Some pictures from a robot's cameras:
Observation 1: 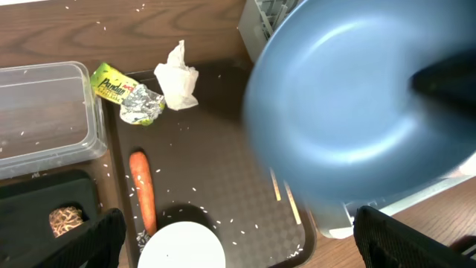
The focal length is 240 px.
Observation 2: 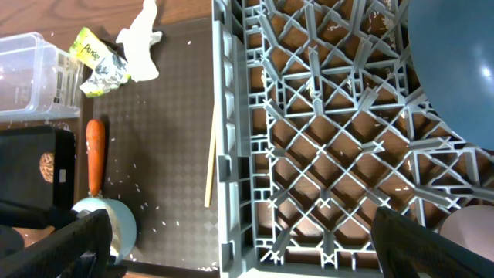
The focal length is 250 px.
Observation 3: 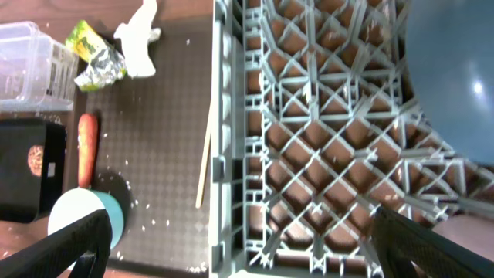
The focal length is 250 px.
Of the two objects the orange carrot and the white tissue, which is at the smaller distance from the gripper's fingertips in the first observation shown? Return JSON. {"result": "orange carrot"}
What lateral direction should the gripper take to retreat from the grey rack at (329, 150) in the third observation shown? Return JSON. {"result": "left"}
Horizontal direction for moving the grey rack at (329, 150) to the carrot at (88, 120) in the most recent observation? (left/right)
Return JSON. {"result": "left"}
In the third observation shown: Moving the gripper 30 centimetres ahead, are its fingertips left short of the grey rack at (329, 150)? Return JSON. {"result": false}
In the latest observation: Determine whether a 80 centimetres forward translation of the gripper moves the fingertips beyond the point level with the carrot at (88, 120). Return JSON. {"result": true}
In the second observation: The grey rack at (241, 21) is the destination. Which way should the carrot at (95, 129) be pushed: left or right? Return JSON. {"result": "right"}
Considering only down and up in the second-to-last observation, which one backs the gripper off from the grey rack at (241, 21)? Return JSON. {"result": "down"}
